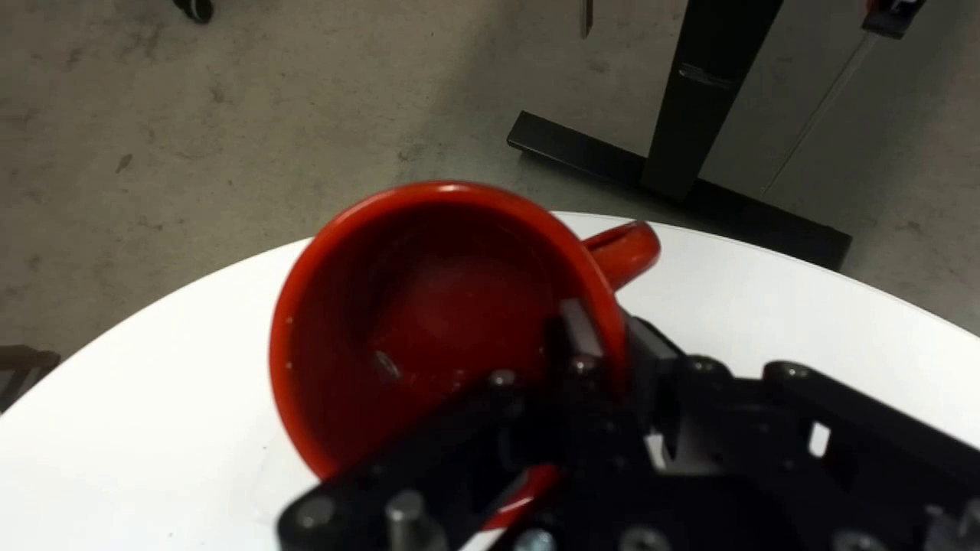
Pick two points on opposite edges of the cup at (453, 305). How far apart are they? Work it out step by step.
True span ≈ 12.7 cm
Opposite edges: (270, 360), (659, 245)
Span in pixels = √((659 - 270)² + (360 - 245)²) = 406 px
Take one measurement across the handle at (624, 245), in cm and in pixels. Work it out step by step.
True span ≈ 1.8 cm
Opposite edges: (613, 228), (640, 272)
Span in pixels = √((640 - 613)² + (272 - 228)²) = 52 px
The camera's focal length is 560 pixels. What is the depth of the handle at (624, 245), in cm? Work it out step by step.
Depth = focal length × true span / span in pixels = 560 × 1.8 / 52 = 19.4 cm
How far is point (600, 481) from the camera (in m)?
0.086
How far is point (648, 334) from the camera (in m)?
0.146
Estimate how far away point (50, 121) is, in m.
1.340
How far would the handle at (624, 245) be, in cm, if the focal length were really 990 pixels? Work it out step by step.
Depth = focal length × true span / span in pixels = 990 × 1.8 / 52 = 34.3 cm
